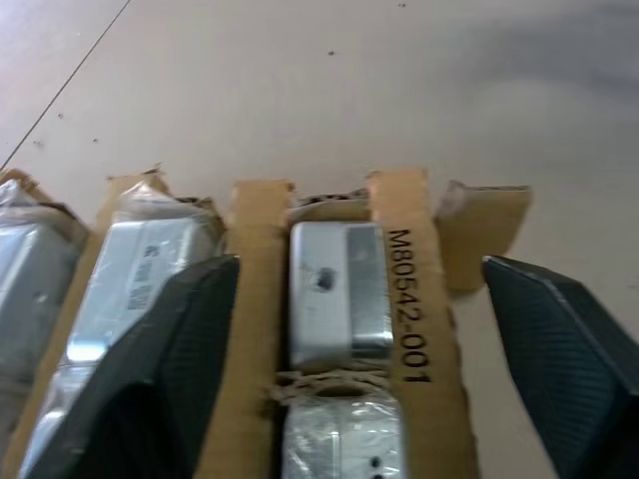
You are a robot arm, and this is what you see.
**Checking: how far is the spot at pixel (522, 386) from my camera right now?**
8.3 centimetres.

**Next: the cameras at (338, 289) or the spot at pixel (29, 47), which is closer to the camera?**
The cameras at (338, 289).

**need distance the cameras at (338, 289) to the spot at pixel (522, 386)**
4.5 centimetres.

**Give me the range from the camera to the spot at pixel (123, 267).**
10.3 centimetres.

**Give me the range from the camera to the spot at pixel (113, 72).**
22.9 centimetres.

